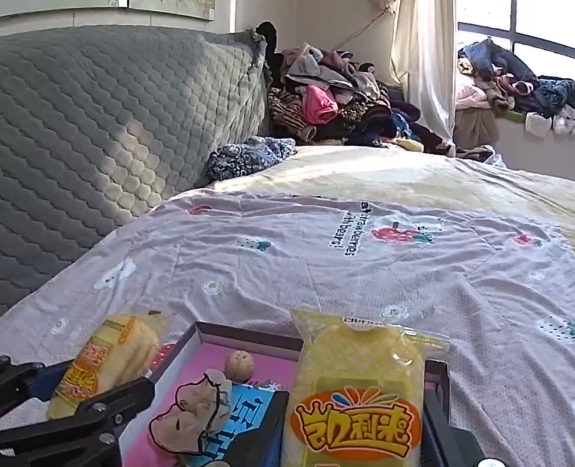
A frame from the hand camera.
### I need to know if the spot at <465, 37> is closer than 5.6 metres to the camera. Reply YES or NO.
YES

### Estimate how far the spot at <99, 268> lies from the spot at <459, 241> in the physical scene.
~695 millimetres

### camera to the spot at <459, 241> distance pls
~635 millimetres

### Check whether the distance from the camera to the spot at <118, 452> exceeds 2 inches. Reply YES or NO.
YES

